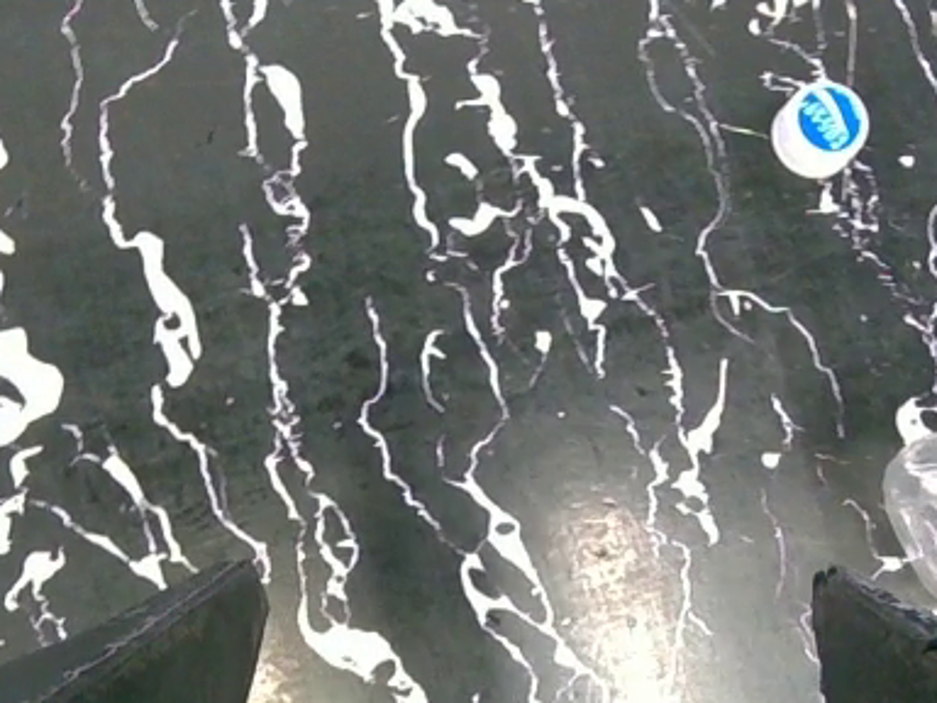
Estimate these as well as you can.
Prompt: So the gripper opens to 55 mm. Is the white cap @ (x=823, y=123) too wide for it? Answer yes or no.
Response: no

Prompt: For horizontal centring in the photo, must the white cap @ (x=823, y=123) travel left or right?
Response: left

